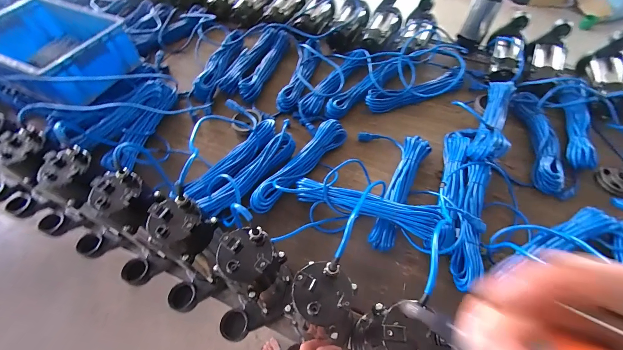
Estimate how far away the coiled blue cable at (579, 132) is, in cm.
79.6
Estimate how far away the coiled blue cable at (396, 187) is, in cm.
70.1
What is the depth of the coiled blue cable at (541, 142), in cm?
78.4
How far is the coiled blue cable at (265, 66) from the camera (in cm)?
98.9
